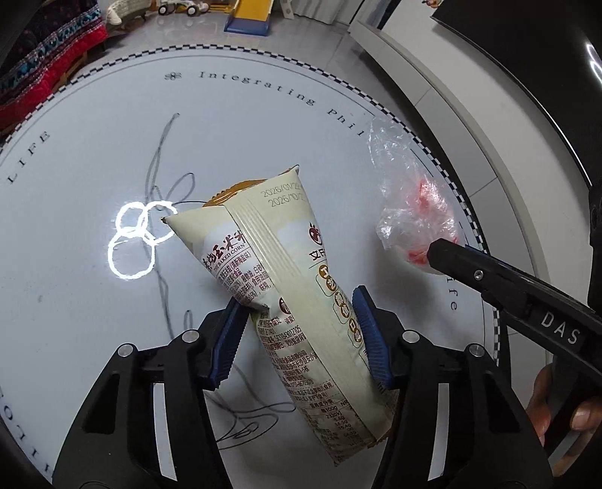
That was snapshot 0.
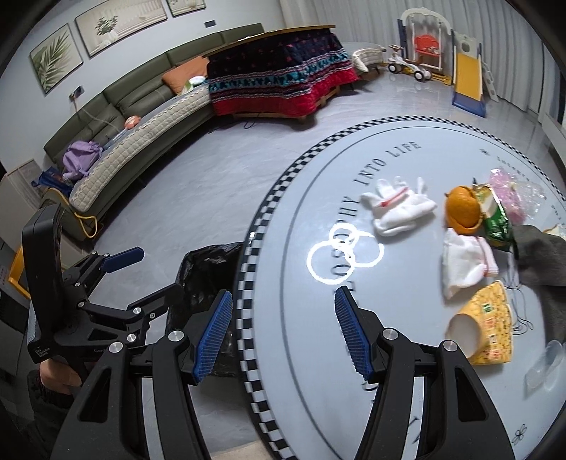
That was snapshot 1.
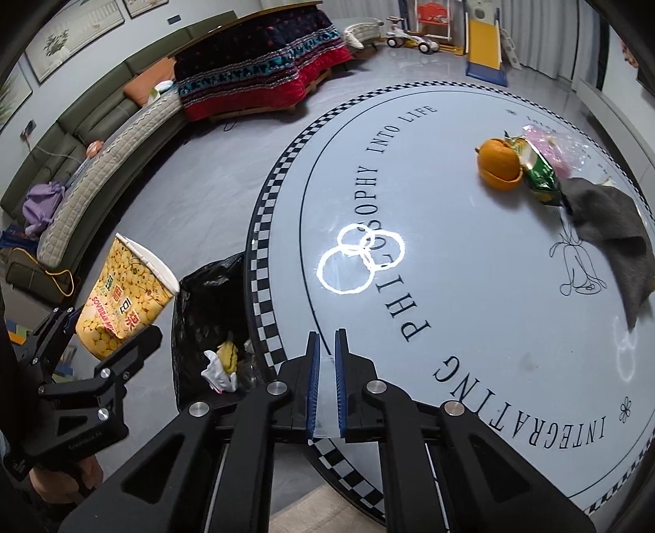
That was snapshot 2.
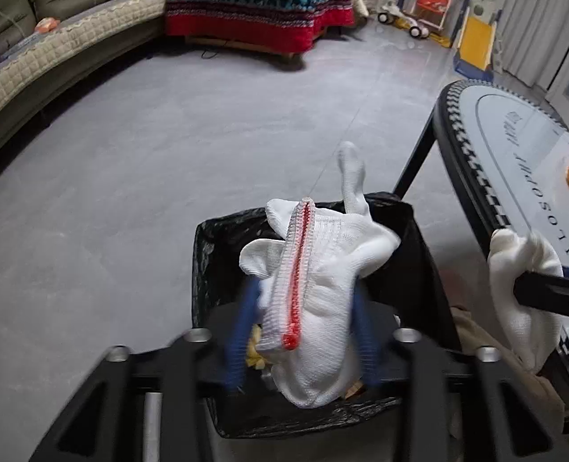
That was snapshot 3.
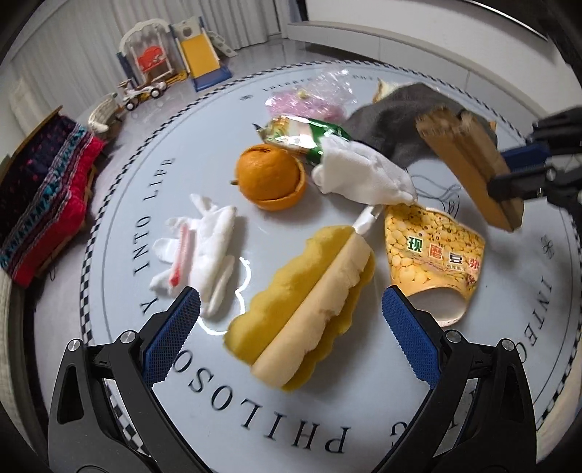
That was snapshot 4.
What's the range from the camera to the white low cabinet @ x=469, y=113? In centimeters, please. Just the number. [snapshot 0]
98.4
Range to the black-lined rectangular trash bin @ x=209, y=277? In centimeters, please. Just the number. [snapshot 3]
40.7
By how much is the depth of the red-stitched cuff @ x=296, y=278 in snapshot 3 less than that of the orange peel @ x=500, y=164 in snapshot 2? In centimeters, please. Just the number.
10.0
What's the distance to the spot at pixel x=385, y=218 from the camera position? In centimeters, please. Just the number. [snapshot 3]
43.6
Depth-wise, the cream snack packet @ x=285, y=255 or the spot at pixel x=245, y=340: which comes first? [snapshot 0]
cream snack packet @ x=285, y=255
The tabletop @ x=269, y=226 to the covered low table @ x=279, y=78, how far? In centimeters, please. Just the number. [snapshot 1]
119.4
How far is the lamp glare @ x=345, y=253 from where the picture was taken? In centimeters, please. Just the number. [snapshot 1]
25.2
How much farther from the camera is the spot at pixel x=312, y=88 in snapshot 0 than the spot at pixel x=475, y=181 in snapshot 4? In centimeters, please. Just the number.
18.4
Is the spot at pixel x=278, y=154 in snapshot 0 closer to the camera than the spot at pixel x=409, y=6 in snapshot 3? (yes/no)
yes
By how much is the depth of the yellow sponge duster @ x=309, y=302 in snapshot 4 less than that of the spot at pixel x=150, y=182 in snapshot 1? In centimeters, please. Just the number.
132.6
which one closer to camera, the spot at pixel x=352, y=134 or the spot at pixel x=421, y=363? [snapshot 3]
spot at pixel x=421, y=363
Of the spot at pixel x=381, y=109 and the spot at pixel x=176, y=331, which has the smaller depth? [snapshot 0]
spot at pixel x=176, y=331
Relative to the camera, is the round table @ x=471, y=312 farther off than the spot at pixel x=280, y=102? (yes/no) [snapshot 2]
no
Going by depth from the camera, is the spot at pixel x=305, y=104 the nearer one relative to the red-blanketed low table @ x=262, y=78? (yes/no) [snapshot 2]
no
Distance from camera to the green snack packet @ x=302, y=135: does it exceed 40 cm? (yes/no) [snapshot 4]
no
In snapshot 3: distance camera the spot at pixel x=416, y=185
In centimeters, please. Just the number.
81.1
